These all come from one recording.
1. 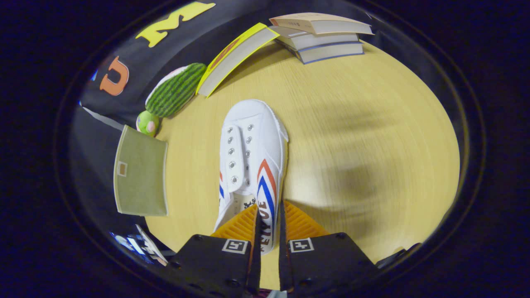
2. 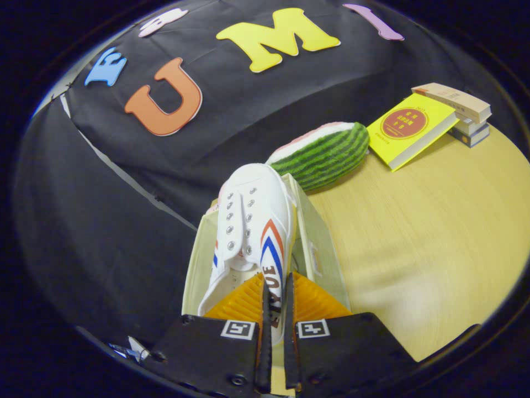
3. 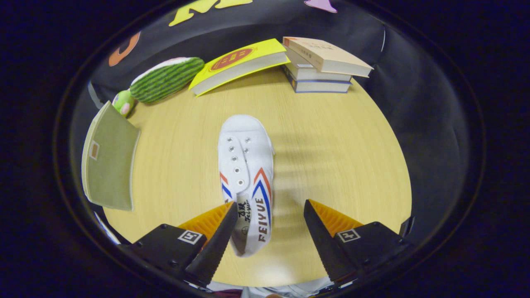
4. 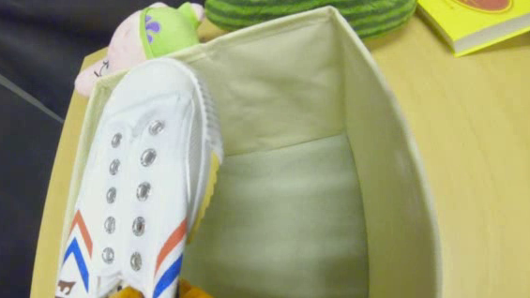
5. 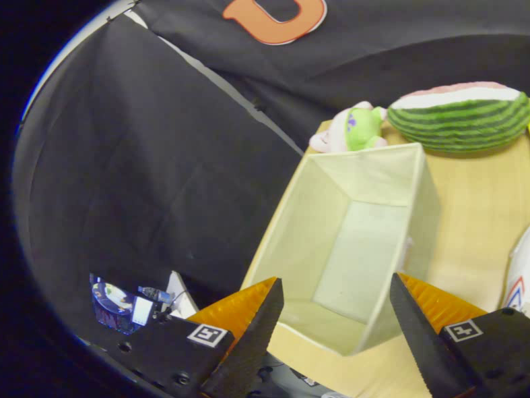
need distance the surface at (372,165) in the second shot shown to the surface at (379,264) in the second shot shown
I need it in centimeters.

Roughly 28.8 centimetres.

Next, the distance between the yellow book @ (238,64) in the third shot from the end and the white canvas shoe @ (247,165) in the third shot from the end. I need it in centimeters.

Roughly 25.6 centimetres.

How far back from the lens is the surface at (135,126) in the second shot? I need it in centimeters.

Roughly 54.3 centimetres.

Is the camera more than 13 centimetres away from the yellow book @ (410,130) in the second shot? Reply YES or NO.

YES.

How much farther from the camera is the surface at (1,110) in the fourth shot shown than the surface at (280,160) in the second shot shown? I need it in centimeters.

16.7 centimetres.

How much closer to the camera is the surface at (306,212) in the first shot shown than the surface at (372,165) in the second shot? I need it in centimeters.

24.6 centimetres.

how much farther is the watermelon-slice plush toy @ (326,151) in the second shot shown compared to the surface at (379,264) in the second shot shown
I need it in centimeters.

Roughly 11.2 centimetres.

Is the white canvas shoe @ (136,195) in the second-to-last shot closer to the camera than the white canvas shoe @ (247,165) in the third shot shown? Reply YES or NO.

YES.

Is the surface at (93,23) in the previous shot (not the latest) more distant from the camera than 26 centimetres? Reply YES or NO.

YES.

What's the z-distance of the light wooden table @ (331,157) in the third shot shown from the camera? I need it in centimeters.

Roughly 22.7 centimetres.

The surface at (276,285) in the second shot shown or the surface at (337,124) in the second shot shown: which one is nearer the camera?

The surface at (276,285) in the second shot shown.

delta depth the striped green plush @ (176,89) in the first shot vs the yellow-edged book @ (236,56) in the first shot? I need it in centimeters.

Roughly 7.6 centimetres.

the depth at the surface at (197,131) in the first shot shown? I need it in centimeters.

Roughly 27.7 centimetres.

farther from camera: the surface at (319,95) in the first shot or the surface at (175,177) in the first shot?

The surface at (175,177) in the first shot.

